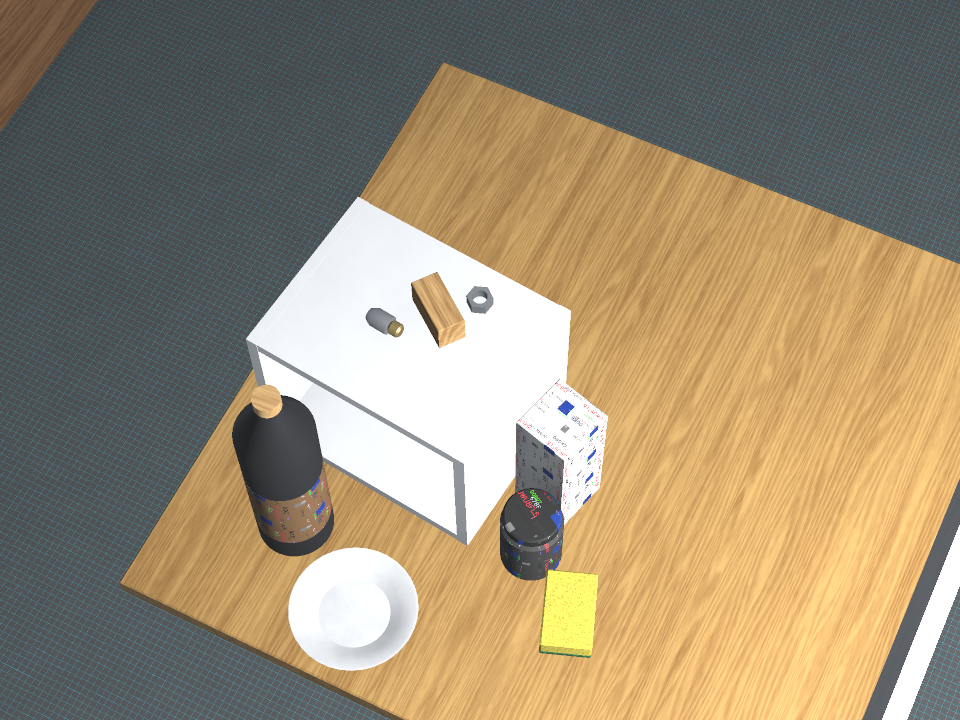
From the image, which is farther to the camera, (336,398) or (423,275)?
(336,398)

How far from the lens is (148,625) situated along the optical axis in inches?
106.56

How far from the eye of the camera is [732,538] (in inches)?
82.88

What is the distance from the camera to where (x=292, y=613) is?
6.717 ft

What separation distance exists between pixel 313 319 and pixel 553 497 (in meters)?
0.325

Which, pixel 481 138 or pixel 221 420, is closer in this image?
pixel 221 420

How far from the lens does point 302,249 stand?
301.2cm

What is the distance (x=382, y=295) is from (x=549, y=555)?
1.114ft

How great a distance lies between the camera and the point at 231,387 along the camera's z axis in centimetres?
289.3

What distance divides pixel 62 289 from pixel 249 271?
0.303 m

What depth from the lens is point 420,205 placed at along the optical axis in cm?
232.5

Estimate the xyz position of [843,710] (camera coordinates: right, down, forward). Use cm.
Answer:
(39.7, 38.2, 200.8)

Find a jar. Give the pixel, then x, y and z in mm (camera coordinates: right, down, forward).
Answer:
[531,534], at (56, 189, 1990)

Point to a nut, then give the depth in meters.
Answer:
(477,293), 1.998 meters

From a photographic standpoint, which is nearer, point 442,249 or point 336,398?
point 442,249

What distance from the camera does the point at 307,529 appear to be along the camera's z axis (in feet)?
6.708

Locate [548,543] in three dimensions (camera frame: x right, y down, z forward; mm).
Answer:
(75, 200, 2003)

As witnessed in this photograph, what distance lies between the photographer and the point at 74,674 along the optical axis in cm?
267.2

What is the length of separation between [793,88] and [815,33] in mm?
127
